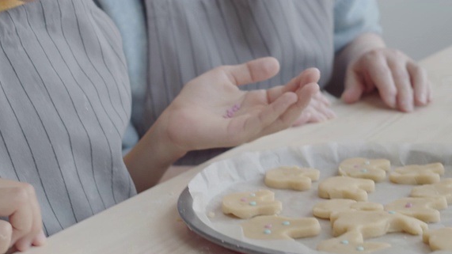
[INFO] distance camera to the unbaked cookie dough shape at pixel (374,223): 37.9 in
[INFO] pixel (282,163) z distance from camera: 44.6 in
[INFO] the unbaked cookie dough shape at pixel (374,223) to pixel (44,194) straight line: 15.2 in
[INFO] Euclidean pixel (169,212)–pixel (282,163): 5.9 in
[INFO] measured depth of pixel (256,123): 45.2 in
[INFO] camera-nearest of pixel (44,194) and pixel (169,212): Pixel (169,212)
